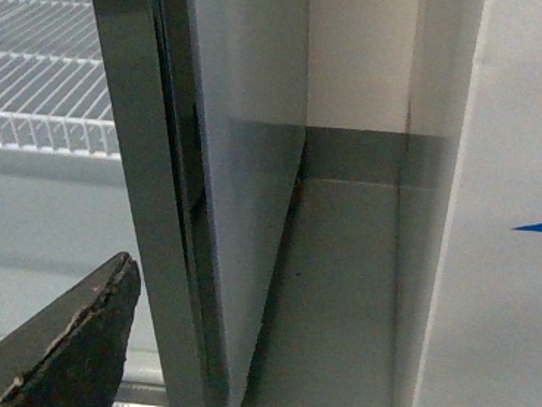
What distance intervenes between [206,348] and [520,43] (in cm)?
31.2

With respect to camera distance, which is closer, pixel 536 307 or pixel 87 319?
pixel 87 319

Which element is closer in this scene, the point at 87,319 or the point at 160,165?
the point at 87,319

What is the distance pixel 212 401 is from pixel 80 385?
43.7 cm

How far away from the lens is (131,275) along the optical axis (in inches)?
3.89

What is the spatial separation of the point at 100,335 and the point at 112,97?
24.3 centimetres

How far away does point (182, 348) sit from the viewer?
1.437 feet

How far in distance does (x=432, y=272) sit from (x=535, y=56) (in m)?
0.157

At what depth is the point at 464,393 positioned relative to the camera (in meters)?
0.407

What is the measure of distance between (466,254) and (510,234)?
2.8 centimetres

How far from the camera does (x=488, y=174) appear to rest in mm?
299

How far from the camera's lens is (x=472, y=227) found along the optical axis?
0.322 metres

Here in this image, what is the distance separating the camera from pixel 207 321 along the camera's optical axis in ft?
1.458

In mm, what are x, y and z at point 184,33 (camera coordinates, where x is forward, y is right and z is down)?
(300, -44, -88)

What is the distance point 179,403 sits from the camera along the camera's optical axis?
0.479 meters

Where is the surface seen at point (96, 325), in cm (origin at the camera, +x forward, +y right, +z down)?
(8.6, -2.4, 1.7)

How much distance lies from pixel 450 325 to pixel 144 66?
24.2 centimetres

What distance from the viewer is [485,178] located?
0.300 metres

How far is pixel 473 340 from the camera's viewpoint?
0.375 metres

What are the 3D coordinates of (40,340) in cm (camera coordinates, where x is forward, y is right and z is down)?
(8.0, -3.0, 1.7)
